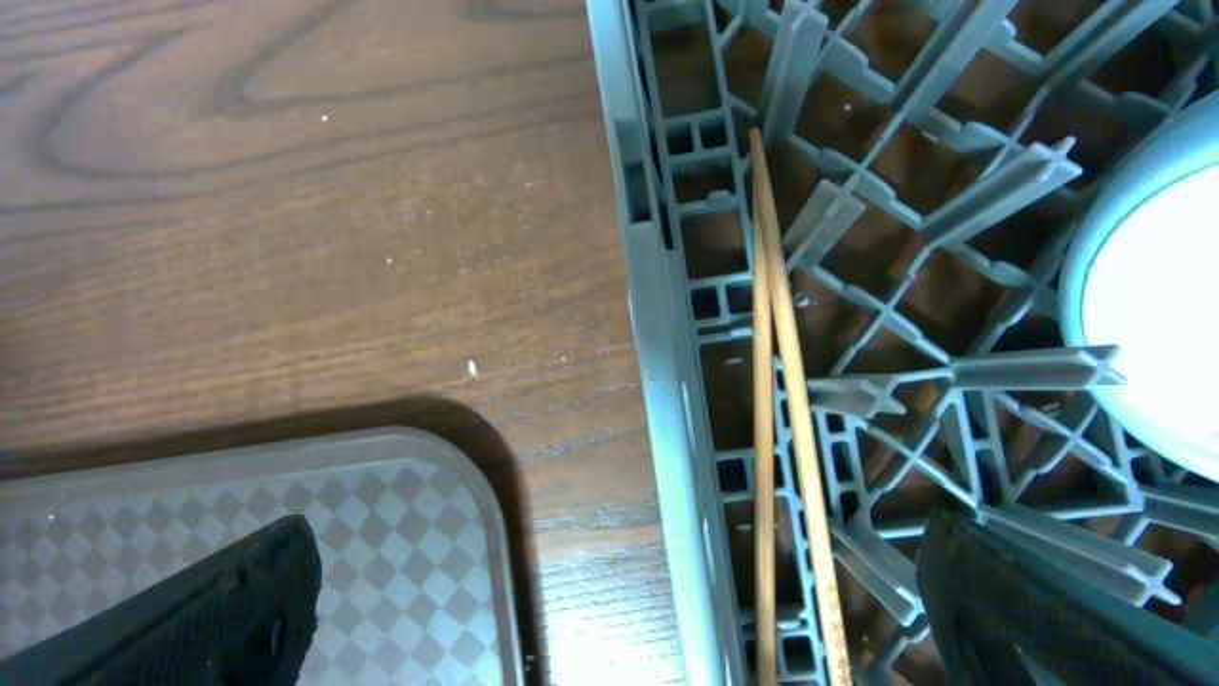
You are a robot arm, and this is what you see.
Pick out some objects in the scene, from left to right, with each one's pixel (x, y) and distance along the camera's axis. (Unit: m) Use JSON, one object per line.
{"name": "gray textured tray", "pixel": [410, 536], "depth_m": 0.266}
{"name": "wooden chopstick", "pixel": [762, 345], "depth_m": 0.230}
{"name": "wooden chopstick", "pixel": [808, 467], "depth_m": 0.220}
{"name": "gray dish rack", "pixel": [941, 162], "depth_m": 0.249}
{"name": "white plate", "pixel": [1141, 269], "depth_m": 0.164}

